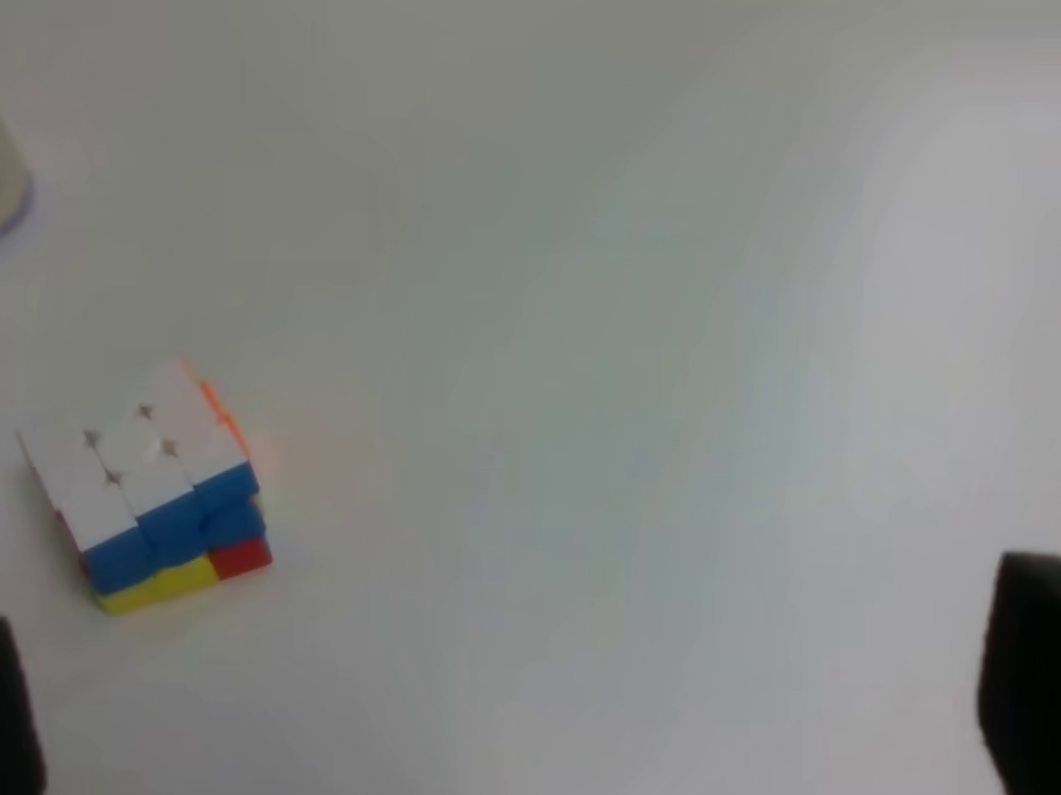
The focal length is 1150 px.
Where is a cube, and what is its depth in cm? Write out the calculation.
Location: (152, 488)
Endpoints: (116, 406), (195, 588)
Apparent size = sqrt((195 - 116)**2 + (588 - 406)**2) = 198 px
Physical size ~ 7.1 cm
Depth = focal length * physical size / apparent size = 1150 * 7.1 / 198 = 41.2 cm
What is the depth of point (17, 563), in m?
0.425
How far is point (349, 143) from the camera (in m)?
0.561
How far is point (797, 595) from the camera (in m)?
0.428
